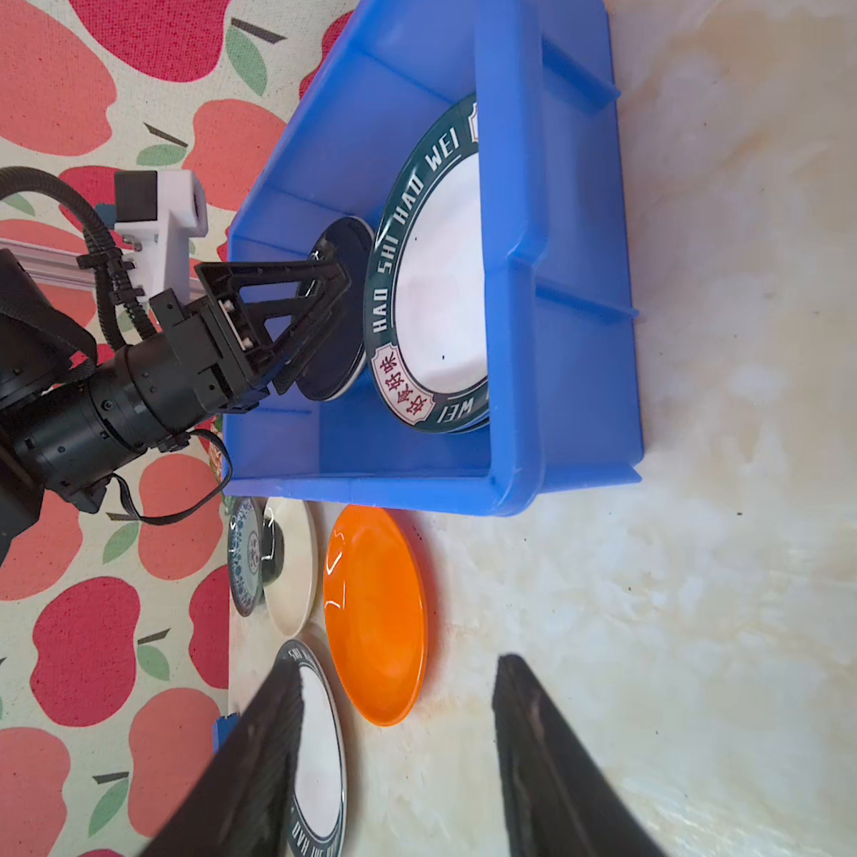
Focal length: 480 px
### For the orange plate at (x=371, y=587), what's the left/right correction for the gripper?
Left by 1.6 cm

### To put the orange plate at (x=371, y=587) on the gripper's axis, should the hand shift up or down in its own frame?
Down

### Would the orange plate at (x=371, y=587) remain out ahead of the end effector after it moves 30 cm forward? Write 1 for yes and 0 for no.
0

